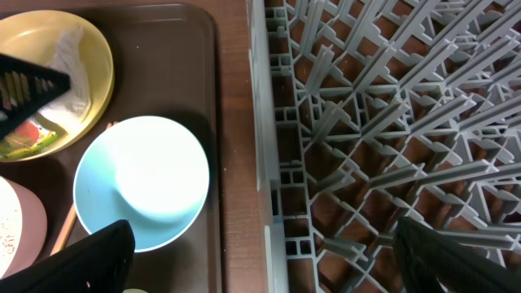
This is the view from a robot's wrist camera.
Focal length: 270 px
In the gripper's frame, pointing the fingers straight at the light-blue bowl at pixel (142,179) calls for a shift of 12 cm to the left and 8 cm down.
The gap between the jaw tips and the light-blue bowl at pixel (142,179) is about 22 cm.
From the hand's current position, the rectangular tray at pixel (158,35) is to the left.
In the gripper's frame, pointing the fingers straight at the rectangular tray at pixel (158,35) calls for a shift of 13 cm to the left and 6 cm up.
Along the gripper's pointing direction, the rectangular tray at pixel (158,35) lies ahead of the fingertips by 28 cm.
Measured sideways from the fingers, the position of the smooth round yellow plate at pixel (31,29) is 27 cm to the left.
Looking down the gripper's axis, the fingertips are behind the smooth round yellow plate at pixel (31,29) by 27 cm.
